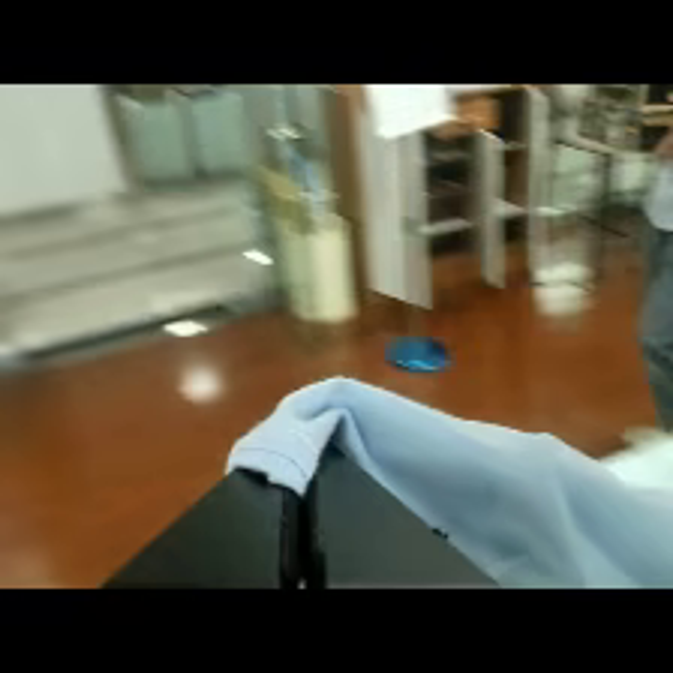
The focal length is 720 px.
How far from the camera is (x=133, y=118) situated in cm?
356.2

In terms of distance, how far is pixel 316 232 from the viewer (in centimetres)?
284.3

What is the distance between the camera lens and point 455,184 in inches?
129.00

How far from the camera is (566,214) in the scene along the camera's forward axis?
371.6 cm

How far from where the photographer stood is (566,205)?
370.1 cm

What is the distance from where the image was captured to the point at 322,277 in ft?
9.562

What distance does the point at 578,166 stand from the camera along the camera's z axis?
360.5 centimetres
